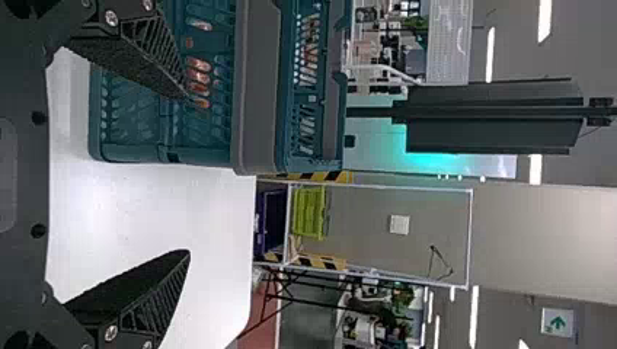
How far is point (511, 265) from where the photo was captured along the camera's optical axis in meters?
1.990

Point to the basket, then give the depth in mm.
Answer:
(259,87), 305 mm

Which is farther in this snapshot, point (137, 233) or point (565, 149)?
point (565, 149)

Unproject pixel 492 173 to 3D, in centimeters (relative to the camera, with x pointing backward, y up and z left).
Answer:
(-208.8, -0.4, -119.2)

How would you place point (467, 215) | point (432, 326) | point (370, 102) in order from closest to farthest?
point (467, 215) → point (370, 102) → point (432, 326)

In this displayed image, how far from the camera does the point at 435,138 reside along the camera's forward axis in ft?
4.925

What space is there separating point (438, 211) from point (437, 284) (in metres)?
0.479

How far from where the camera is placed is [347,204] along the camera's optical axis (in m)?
2.307

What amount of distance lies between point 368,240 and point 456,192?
675 millimetres

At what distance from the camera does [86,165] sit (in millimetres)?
360

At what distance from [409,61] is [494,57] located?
2.356 m

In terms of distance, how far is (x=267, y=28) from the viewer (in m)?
0.302

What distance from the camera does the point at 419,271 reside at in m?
2.148

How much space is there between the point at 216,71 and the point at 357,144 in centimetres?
201.5

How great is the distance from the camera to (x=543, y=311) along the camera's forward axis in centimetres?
281.8

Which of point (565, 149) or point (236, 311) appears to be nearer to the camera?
point (236, 311)

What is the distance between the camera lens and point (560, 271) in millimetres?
1916

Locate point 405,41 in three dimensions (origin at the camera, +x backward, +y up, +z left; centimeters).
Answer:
(-723.2, 303.1, -211.5)
